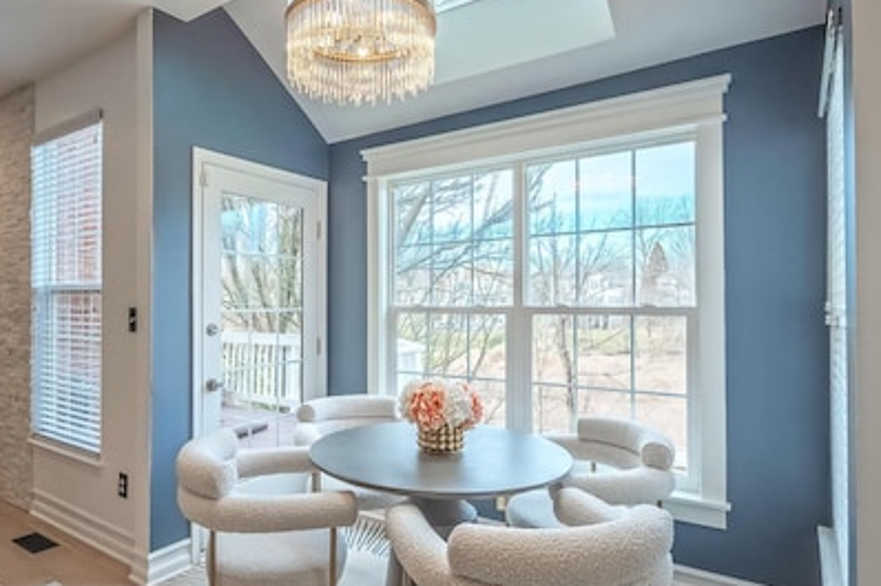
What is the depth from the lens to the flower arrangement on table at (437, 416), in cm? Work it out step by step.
Opposite edges: (401, 411), (484, 411)
Actual size across the line of sight ≈ 31.8 cm
Apparent size = 484 − 401 = 83 px
Focal length ≈ 560 px
Distance from the camera = focal length × actual size ÷ apparent size = 560 × 31.8 ÷ 83 = 214.6 cm
